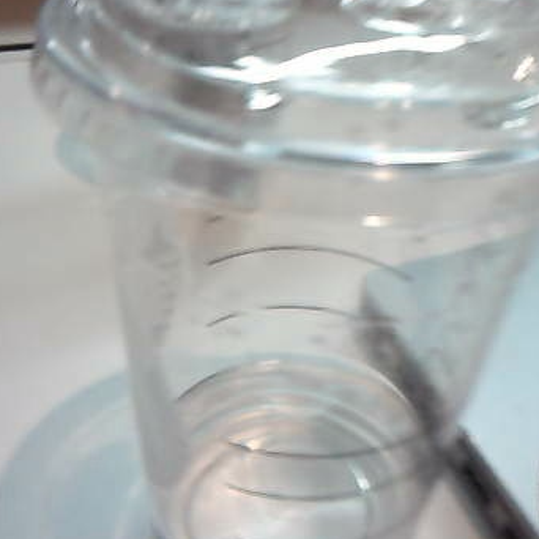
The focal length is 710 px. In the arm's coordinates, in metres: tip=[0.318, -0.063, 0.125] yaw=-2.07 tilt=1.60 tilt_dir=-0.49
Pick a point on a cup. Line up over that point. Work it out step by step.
Cup: pixel (317, 279)
Spot straight below the gripper: below the image
Gap right in the image ~ 0.006 m
Gap up in the image ~ 0.177 m
Image right, in the arm's axes = (cos(yaw), sin(yaw)) = (cos(-2.07), sin(-2.07)) = (-0.479, -0.878)
Image up, in the arm's axes = (-sin(yaw), cos(yaw)) = (0.878, -0.479)
Move = gap right * image right + gap up * image up = 0.006 * (-0.479, -0.878) + 0.177 * (0.878, -0.479) = (0.153, -0.090) m
Goal = tip + move = (0.318, -0.063) + (0.153, -0.090) = (0.471, -0.153) m
Length of the move = sqrt(0.153**2 + (-0.090)**2) = 0.178 m
Already lined up (within 0.02 m)? 0.178 >= 0.02, so no
